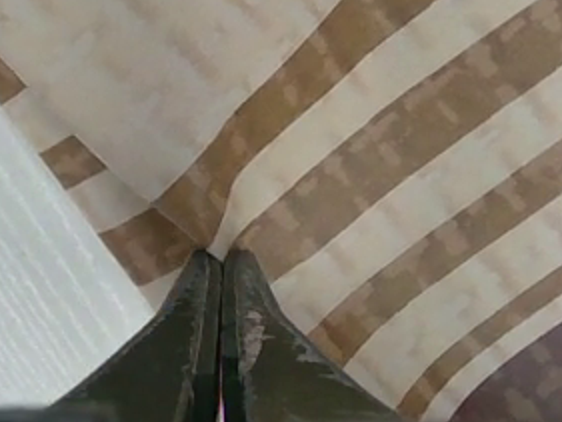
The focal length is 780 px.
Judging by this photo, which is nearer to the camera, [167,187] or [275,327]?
[275,327]

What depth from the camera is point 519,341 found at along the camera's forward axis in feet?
0.553

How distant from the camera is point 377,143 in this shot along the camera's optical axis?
154 mm

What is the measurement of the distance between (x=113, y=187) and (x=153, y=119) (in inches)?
0.71

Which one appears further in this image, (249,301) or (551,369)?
(551,369)

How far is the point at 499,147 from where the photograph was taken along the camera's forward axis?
155 millimetres

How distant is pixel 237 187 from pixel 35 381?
71 millimetres

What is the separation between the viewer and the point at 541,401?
0.173 meters

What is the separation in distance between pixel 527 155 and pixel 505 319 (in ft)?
0.115

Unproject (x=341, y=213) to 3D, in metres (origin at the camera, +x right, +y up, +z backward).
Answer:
(0.012, 0.000, -0.158)

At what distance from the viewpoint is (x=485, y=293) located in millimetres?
165

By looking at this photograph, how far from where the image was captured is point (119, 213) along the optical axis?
0.538 feet

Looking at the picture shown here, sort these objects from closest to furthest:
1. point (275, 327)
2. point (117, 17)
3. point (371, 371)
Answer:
point (275, 327) < point (117, 17) < point (371, 371)

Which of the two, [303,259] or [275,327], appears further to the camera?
[303,259]

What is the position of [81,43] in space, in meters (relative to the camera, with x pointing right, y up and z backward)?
(-0.039, 0.033, -0.147)

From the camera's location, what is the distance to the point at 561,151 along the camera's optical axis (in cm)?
15.6

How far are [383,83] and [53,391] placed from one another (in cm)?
10.5

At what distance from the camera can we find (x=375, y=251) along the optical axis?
0.528 ft

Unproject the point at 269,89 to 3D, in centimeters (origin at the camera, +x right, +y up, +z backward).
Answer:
(-0.2, 2.4, -15.3)

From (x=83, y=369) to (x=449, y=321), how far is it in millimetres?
83

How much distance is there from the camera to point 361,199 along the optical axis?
0.517ft

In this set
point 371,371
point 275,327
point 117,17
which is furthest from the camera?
point 371,371
